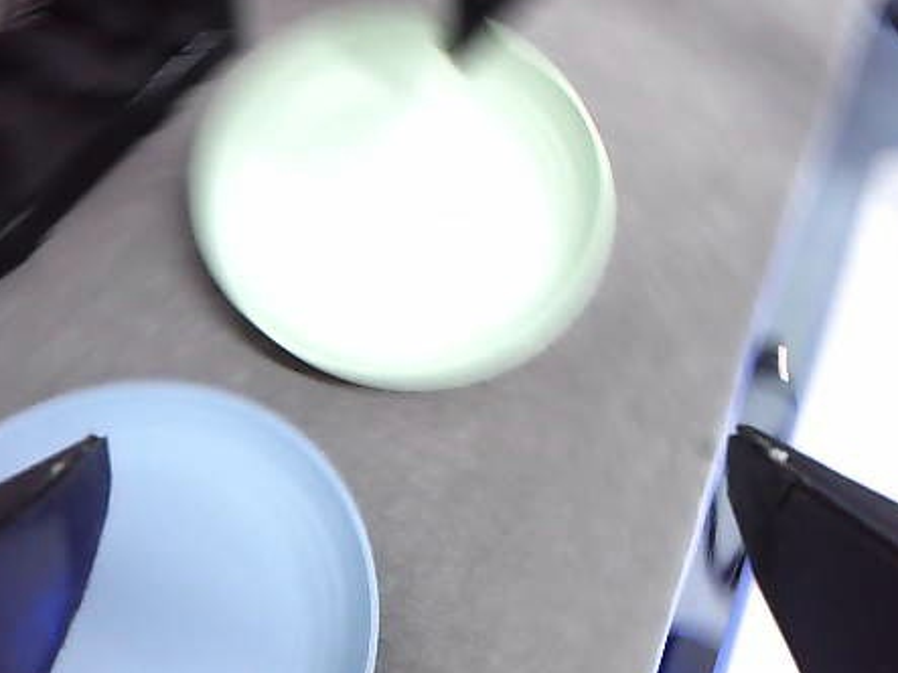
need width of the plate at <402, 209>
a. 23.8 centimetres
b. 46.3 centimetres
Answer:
a
